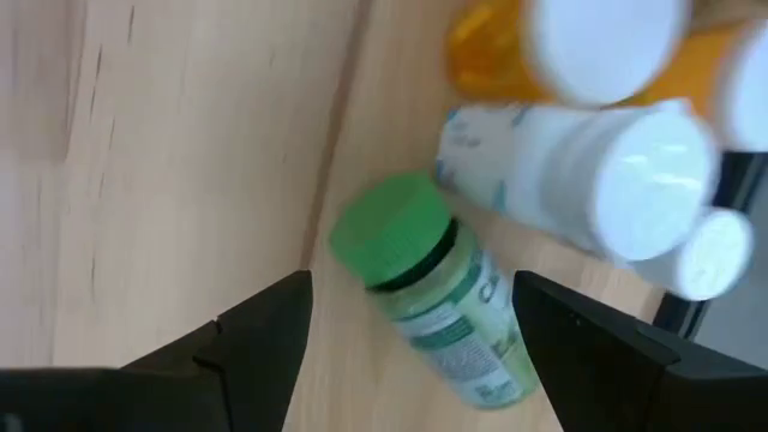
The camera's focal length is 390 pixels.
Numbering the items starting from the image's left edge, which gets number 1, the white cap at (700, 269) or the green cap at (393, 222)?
the green cap

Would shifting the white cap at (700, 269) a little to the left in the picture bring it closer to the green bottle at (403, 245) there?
yes

